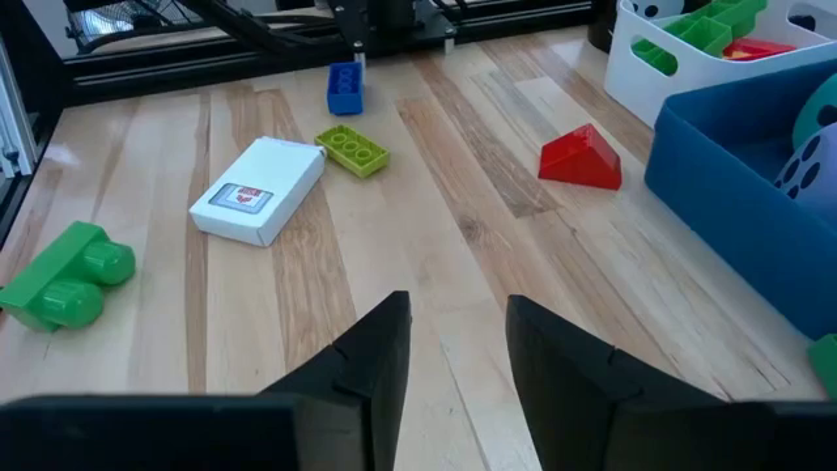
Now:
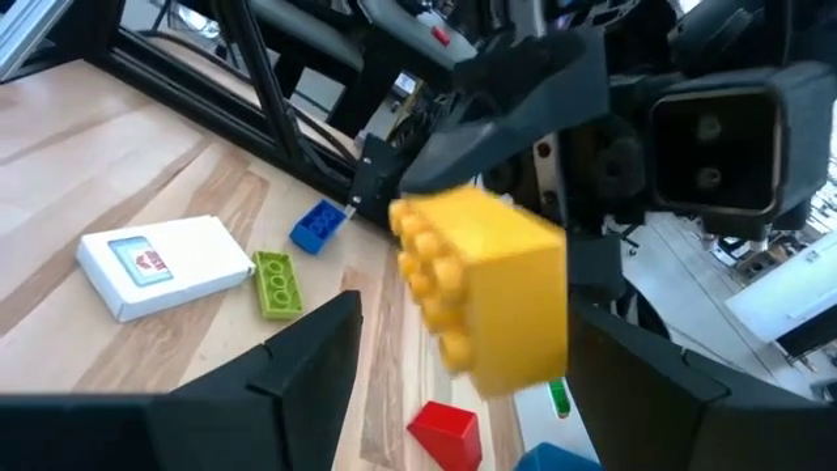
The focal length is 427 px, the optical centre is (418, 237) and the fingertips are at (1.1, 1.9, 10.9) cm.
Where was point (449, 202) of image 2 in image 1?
out of view
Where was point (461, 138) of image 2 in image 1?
out of view
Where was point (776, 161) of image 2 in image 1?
out of view
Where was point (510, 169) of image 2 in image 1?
out of view
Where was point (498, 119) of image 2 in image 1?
out of view
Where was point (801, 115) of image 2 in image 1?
out of view
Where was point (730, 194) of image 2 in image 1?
out of view
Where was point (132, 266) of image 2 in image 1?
[239, 205]
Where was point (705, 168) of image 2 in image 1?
out of view
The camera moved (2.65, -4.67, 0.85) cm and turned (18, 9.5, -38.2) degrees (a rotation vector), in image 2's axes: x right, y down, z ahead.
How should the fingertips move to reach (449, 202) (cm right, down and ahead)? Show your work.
Match in image 1: out of view, so can't triangulate
Estimated depth ~ 11.1 cm
Right of the camera = (x - centre x) * depth / focal length = (449 - 418) * 11.1 / 427 = 0.8 cm
Down from the camera = (y - centre y) * depth / focal length = (202 - 237) * 11.1 / 427 = -0.9 cm
From the fingertips = (right, down, depth) - fingertips = (0.8, -0.9, 11.1) - (1.1, 1.9, 10.9) = (-0.3, -2.8, 0.2) cm
If I closed now, would that point be between the fingertips? no
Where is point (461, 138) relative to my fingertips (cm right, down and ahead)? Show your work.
Match in image 1: out of view, so can't triangulate
Estimated depth ~ 13.0 cm
Right of the camera = (x - centre x) * depth / focal length = (461 - 418) * 13.0 / 427 = 1.3 cm
Down from the camera = (y - centre y) * depth / focal length = (138 - 237) * 13.0 / 427 = -3.0 cm
From the fingertips = (right, down, depth) - fingertips = (1.3, -3.0, 13.0) - (1.1, 1.9, 10.9) = (0.2, -4.9, 2.1) cm
If I closed now, would that point be between the fingertips? no
